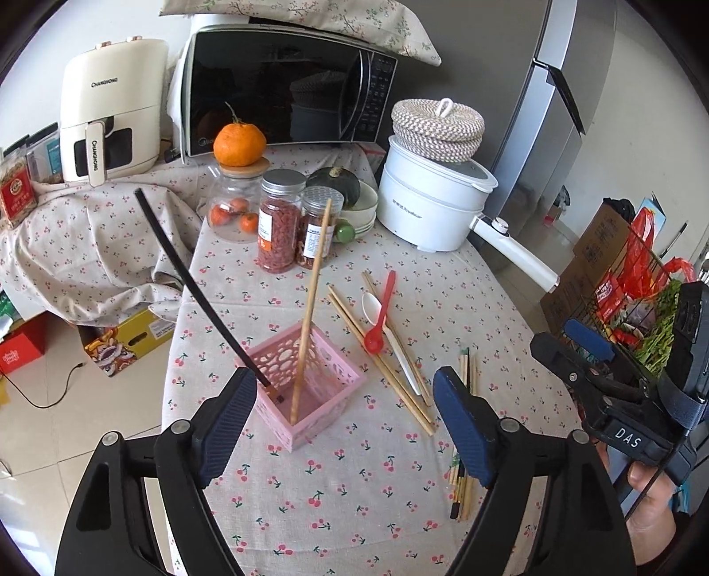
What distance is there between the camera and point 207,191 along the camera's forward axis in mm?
493

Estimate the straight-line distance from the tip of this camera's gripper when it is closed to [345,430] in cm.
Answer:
17.8

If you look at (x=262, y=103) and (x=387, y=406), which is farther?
(x=262, y=103)

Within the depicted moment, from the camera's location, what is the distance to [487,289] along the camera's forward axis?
502 millimetres

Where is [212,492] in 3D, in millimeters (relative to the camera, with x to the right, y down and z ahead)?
(-130, 188, 191)

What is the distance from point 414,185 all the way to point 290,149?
302mm

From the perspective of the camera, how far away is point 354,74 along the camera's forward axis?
0.44 metres

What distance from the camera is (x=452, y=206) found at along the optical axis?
0.44 meters

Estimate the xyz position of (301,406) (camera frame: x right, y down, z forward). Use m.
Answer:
(-0.048, 0.116, 0.276)

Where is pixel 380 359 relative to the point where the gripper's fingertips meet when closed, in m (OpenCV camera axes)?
(0.044, 0.042, 0.209)

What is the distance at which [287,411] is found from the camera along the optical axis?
0.27 metres

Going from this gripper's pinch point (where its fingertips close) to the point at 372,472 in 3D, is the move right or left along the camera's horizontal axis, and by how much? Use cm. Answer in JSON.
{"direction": "right", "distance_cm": 2.7}

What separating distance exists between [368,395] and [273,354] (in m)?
0.14

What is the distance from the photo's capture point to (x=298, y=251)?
1.370 feet

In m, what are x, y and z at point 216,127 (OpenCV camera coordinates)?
(-0.233, -0.309, 0.377)

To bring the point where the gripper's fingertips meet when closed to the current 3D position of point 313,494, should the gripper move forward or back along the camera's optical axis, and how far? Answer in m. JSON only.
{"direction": "forward", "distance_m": 0.086}

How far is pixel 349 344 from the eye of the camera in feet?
1.15

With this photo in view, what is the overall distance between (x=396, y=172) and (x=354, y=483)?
19.21 inches

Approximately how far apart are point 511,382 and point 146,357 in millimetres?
800

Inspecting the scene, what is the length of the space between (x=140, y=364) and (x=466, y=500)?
737mm

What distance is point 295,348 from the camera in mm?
252

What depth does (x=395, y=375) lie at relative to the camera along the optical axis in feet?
1.07

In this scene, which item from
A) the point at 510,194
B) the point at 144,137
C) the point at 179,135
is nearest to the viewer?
the point at 144,137

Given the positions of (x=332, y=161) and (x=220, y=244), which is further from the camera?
(x=332, y=161)

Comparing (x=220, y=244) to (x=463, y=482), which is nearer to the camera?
(x=463, y=482)

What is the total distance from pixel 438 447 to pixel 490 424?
0.24m

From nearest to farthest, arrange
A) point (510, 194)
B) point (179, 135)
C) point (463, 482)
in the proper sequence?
point (463, 482), point (179, 135), point (510, 194)
